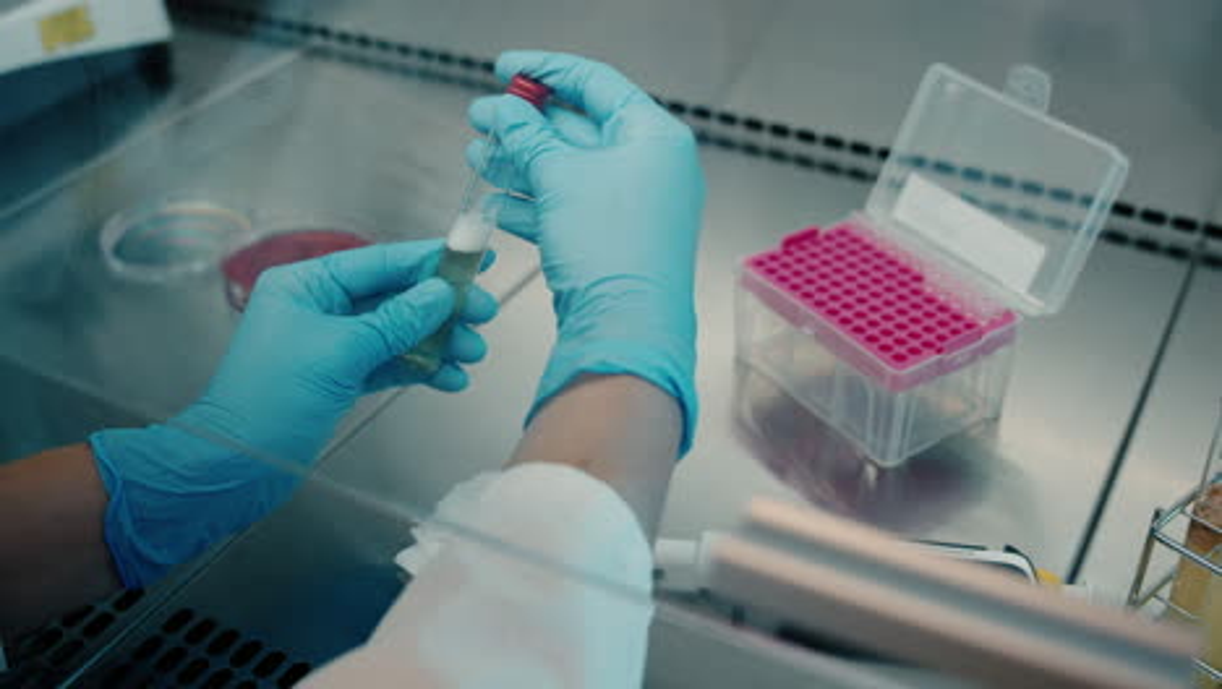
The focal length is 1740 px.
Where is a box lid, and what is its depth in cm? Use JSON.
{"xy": [996, 186], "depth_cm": 100.3}
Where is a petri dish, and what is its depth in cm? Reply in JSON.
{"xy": [280, 254], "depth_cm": 96.0}
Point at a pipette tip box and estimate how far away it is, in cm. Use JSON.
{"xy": [930, 270], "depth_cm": 94.4}
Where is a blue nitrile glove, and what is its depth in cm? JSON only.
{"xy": [275, 400], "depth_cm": 79.6}
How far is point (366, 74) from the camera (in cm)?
121.0
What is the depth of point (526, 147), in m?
0.836
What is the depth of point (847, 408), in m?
0.930
